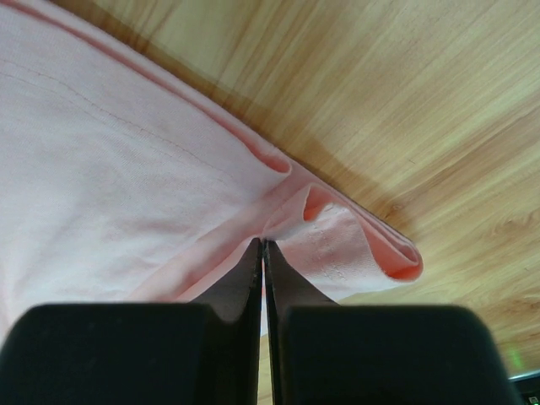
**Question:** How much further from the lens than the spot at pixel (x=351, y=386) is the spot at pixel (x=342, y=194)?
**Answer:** about 11.7 centimetres

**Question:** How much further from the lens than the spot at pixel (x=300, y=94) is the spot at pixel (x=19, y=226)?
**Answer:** about 6.2 centimetres

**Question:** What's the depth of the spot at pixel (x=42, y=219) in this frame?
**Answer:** about 17.1 centimetres

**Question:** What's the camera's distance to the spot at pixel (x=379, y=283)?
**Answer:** about 16.6 centimetres

